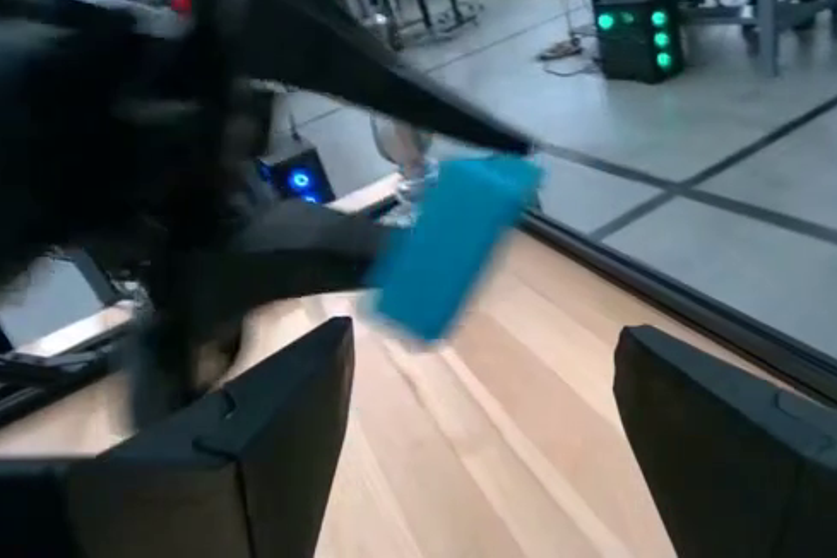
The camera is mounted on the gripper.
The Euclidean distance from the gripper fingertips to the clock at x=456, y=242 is 2.2 centimetres.
